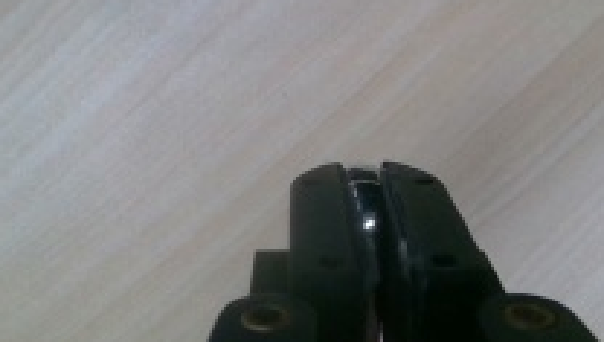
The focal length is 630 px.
Estimate depth: pixel (181, 213). Roughly is fine. Reply in plain English.
Estimated at 21 cm.

Distance, pixel (181, 213) to pixel (265, 47)? Roughly is fine. Reply in plain English.
Best guess: 6 cm.

Estimate the distance that separates pixel (550, 128) and pixel (573, 218). Roughly is fine. Reply in plain English.
That's roughly 3 cm.

How far do you reckon pixel (204, 27) is from pixel (111, 160)? Roughly is fine. Reply in plain English.
5 cm or so.

How far away from the viewer does pixel (265, 47) sit? Roughly is fine. Reply in plain English.
Roughly 21 cm.

If I'm looking through this camera, how far away is pixel (573, 218)? Roughly is fine. Reply in plain English.
That's 22 cm.

